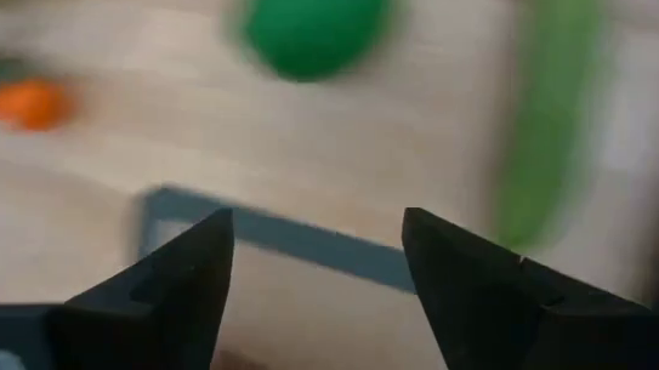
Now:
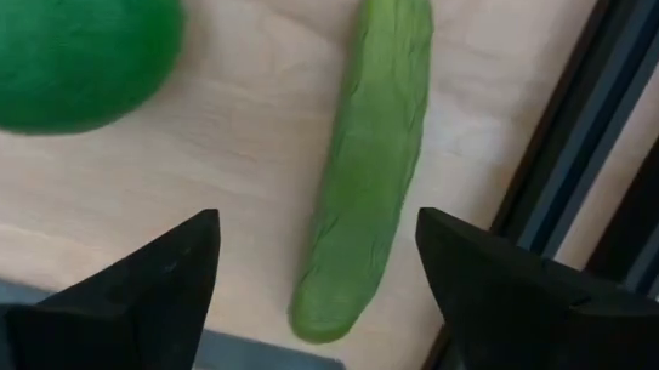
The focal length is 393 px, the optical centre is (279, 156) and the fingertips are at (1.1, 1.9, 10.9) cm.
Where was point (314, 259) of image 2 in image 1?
[504, 181]
